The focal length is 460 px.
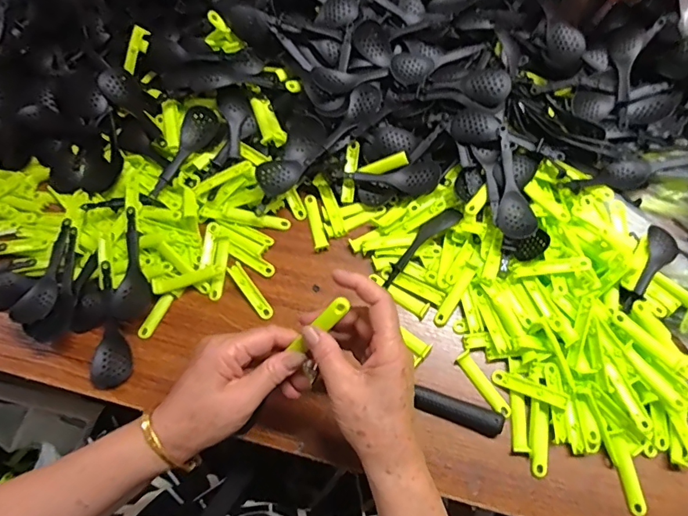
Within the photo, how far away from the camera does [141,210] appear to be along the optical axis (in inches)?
22.16

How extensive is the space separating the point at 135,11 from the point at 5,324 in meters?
0.435

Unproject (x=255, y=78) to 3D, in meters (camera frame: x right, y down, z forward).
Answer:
(-0.106, -0.222, 0.605)

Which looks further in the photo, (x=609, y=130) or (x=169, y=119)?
(x=169, y=119)

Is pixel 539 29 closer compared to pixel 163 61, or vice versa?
pixel 539 29

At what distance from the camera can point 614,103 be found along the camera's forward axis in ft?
1.742

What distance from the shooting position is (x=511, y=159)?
49.6cm

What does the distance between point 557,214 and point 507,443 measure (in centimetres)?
24.2

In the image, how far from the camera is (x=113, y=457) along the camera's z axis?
14.19 inches

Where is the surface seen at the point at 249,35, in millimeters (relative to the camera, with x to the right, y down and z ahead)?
(-113, -277, 613)

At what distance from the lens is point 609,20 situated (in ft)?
1.816

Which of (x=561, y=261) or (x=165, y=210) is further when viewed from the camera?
(x=165, y=210)

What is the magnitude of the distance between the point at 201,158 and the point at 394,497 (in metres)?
0.439

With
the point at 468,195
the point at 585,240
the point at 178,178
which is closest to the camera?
the point at 585,240

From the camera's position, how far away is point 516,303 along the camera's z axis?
466mm

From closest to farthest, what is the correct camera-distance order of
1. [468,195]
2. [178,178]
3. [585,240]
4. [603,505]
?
[603,505], [585,240], [468,195], [178,178]

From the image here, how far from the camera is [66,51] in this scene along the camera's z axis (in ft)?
2.188

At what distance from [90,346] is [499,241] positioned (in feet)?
1.499

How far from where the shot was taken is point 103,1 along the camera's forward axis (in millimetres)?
701

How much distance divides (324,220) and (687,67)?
46.8 cm

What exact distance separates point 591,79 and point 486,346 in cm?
34.9

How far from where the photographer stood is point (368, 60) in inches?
23.21

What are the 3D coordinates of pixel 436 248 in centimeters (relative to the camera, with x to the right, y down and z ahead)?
(10.8, -1.0, 52.0)
